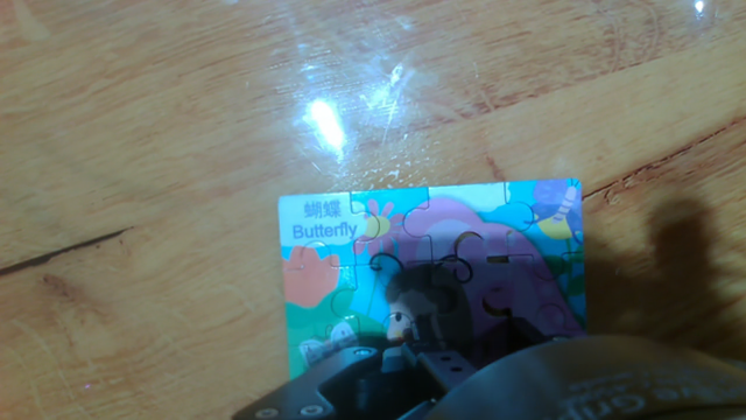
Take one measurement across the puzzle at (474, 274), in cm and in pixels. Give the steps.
Real size ~ 12.1 cm
Opposite edges: (284, 287), (583, 268)
Size in the image = sqrt((583 - 284)**2 + (287 - 268)**2) = 300 px
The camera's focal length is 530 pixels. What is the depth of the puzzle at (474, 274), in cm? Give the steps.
Depth = focal length * real size / size in the image = 530 * 12.1 / 300 = 21.4 cm
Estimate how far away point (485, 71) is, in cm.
21.1
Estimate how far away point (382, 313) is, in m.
0.213
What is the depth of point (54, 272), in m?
0.214
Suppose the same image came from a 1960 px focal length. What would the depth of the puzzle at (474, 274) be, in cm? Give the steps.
Depth = focal length * real size / size in the image = 1960 * 12.1 / 300 = 79.1 cm
